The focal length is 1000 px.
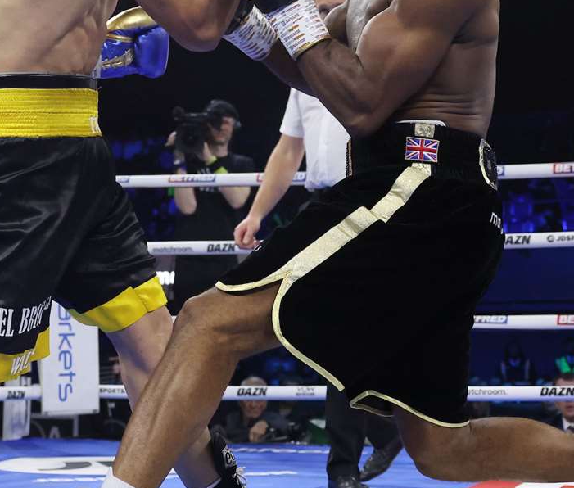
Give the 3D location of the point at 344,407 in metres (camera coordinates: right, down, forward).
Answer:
(0.17, 0.48, 3.03)

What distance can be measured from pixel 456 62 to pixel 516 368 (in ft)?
26.4

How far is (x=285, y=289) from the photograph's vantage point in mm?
1663

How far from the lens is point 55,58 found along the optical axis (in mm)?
1895

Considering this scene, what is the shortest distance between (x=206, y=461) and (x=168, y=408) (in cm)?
41

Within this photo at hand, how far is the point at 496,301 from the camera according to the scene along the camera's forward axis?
10.7 m

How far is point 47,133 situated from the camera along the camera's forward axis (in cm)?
186

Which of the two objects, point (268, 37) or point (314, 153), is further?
point (314, 153)

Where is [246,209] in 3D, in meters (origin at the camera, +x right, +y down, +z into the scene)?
(-0.24, -0.21, 5.95)

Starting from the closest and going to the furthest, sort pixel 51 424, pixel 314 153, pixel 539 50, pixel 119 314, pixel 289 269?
pixel 289 269 → pixel 119 314 → pixel 314 153 → pixel 51 424 → pixel 539 50

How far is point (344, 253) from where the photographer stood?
66.6 inches

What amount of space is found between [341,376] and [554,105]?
32.6 ft

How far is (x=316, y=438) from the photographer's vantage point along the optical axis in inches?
228

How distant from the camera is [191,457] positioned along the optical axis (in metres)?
1.98

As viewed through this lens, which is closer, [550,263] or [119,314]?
[119,314]

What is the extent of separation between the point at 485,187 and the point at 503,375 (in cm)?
801

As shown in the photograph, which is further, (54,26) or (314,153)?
(314,153)

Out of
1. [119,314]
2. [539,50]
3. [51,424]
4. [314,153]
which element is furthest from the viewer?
[539,50]

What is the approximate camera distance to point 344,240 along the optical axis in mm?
1701

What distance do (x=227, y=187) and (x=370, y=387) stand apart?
2775 millimetres

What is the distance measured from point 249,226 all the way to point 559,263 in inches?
321

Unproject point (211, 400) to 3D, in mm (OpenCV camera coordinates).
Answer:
(-124, 256, 1652)

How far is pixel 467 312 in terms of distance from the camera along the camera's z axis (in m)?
1.84
